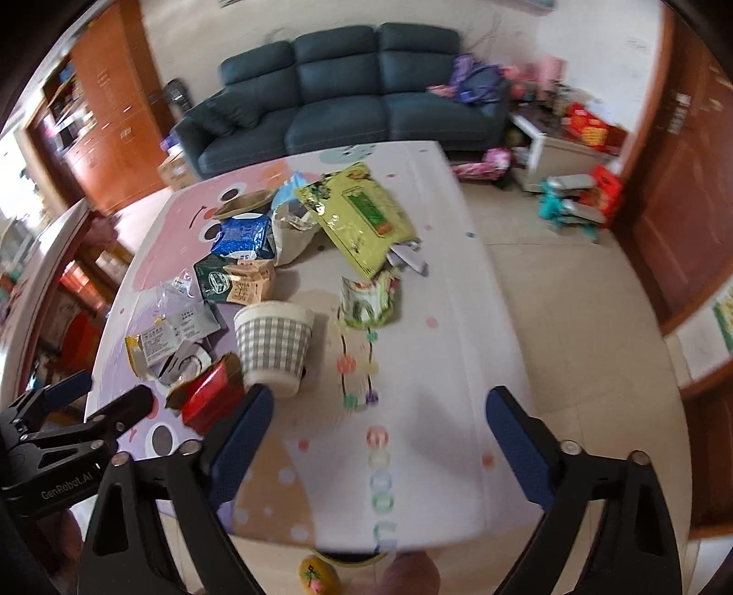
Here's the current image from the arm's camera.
Looking through the camera, point column 247, row 511 is about 221 millimetres away.
The camera sees point column 580, row 277 at a depth of 1207 millimetres.
Ranking point column 453, row 236 and point column 524, row 338 by depth, the farther comes out as point column 524, row 338.
Of point column 300, row 495 and point column 206, row 325, the lower depth value goes to point column 300, row 495.
